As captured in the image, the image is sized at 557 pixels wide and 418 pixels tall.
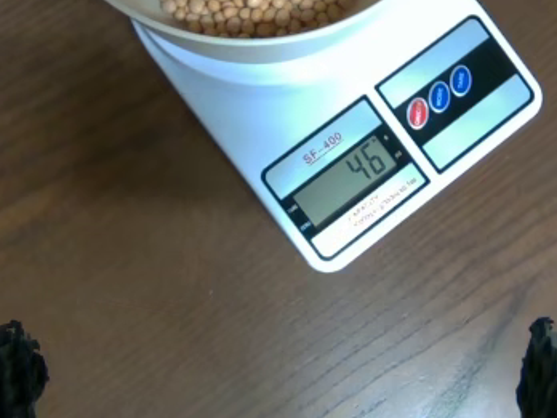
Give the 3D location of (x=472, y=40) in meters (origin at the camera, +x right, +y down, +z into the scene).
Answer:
(0.101, -0.087, 0.262)

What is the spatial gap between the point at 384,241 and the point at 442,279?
0.116 feet

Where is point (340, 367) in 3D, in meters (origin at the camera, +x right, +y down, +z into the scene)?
(0.031, 0.079, 0.264)

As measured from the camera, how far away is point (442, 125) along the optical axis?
0.858 feet

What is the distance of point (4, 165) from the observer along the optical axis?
0.27m

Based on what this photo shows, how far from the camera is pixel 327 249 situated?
0.26m

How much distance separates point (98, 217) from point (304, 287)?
0.370 feet

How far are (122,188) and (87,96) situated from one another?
0.05m

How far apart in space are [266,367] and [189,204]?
9.1 centimetres

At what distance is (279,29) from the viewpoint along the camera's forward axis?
0.775 feet

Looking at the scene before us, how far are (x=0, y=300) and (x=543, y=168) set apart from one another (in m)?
0.29

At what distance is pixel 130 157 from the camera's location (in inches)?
10.81

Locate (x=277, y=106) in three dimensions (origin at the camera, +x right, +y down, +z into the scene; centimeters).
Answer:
(0.0, -5.1, 25.6)

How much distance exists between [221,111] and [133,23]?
3.14 inches

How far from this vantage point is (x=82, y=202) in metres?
0.27

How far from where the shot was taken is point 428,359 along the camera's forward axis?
26.4 centimetres

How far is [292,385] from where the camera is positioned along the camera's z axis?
263 mm

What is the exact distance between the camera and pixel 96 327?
0.27 meters

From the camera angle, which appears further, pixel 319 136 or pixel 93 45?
pixel 93 45
